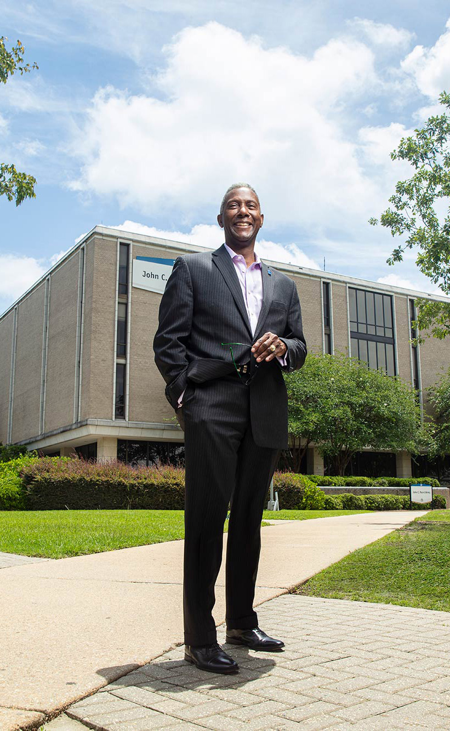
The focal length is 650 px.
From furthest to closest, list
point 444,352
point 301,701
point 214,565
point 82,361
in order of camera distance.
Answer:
point 444,352
point 82,361
point 214,565
point 301,701

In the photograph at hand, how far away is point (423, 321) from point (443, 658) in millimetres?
11309

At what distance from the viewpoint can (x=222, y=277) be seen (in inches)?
133

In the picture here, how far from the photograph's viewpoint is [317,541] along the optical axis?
8586mm

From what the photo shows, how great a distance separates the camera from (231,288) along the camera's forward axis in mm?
3359

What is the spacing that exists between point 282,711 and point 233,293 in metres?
1.90

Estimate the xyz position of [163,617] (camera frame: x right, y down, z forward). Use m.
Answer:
(-0.37, 1.53, 3.99)

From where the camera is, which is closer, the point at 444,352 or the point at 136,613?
the point at 136,613

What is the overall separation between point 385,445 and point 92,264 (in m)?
18.0

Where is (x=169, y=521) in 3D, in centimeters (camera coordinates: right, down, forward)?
(-98, 276, 1155)

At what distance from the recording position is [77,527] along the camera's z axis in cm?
1006

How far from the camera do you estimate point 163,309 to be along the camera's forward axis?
3.35m

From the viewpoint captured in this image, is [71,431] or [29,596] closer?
[29,596]

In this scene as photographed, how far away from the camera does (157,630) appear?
364 centimetres

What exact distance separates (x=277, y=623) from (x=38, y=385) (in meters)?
38.5

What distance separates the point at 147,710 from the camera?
7.89ft

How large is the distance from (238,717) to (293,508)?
2081 centimetres

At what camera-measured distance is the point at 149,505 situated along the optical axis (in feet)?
62.7

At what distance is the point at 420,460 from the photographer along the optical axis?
46438 millimetres

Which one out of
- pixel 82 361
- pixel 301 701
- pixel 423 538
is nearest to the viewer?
pixel 301 701

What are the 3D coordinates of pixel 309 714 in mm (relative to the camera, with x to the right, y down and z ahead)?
(305, 1255, 2354)

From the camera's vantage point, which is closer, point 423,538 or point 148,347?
point 423,538

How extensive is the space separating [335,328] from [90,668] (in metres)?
40.0
